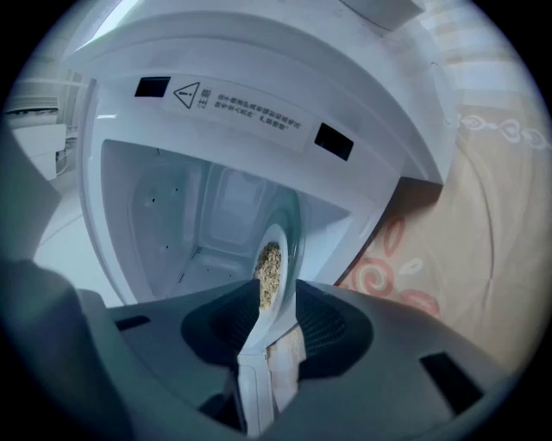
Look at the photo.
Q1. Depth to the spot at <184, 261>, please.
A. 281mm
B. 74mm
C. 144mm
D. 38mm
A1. A. 281mm

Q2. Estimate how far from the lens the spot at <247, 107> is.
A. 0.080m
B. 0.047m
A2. B. 0.047m

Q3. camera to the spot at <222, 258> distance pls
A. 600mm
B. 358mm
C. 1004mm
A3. B. 358mm

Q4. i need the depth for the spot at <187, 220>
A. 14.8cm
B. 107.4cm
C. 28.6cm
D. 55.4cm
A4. C. 28.6cm

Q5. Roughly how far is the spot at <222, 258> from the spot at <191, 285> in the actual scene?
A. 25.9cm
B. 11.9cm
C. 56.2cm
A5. B. 11.9cm

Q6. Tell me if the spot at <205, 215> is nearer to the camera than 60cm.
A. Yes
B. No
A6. A. Yes

